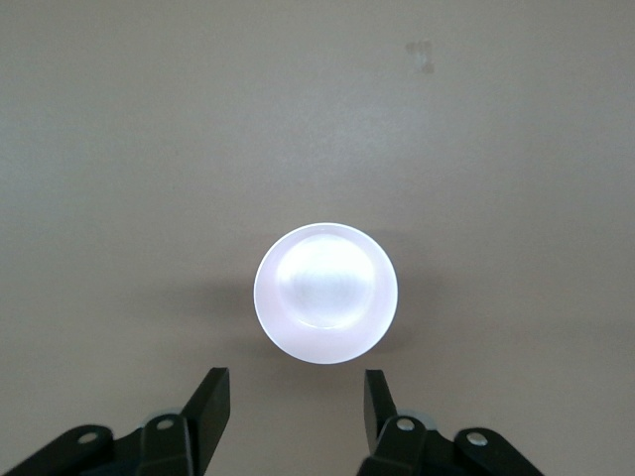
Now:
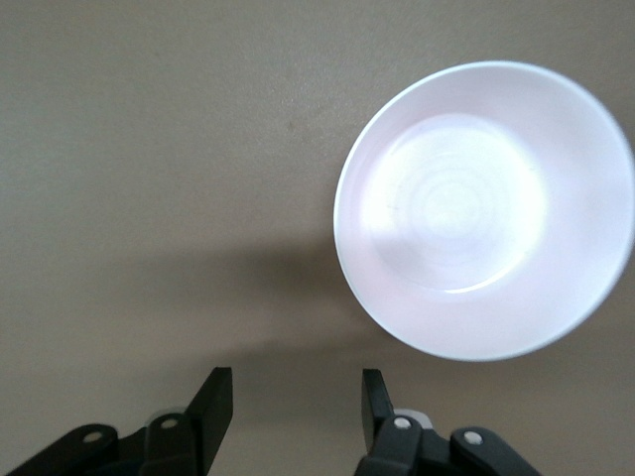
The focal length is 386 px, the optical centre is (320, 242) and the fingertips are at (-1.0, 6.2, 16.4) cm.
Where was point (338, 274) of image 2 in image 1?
[253, 308]
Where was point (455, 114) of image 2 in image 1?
[328, 235]
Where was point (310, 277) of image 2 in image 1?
[243, 303]
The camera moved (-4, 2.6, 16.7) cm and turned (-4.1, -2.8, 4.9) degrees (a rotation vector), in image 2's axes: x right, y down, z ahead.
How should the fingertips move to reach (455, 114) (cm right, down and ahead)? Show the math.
Match in image 1: (328, 235)
Lens distortion: small
Without the rotation = (328, 235) rotated by (4.1, 2.8, -4.9) degrees = (345, 206)
Disparity in x = 345 - 455 = -110 px
Pixels from centre = 345 - 320 = 25 px
Depth = (focal length × move right - pixels from centre × move ahead) / disparity = (386 × (-4) - 25 × 16.7) / (-110) = (-1544 - 417.5) / (-110) = -1961.5 / (-110) = 17.8 cm
Right of the camera = (x - centre x) × depth / focal length = (455 - 320) × 17.8 / 386 = 6.2 cm
Down from the camera = (y - centre y) × depth / focal length = (114 - 242) × 17.8 / 386 = -5.9 cm
From the fingertips = (right, down, depth) - fingertips = (6.2, -5.9, 17.8) - (-1.0, 6.2, 16.4) = (7.2, -12.1, 1.4) cm
Between the fingers? no
